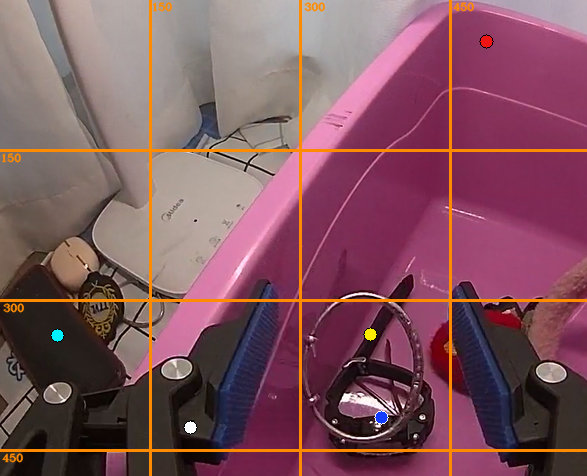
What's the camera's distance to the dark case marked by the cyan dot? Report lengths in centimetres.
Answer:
31.1 cm
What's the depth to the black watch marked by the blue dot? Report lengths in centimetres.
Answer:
21.8 cm
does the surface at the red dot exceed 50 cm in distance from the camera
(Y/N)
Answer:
N
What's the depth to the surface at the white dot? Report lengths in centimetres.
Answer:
7.2 cm
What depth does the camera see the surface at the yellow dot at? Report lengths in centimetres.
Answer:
27.5 cm
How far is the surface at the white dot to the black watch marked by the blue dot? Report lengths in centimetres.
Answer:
17.4 cm
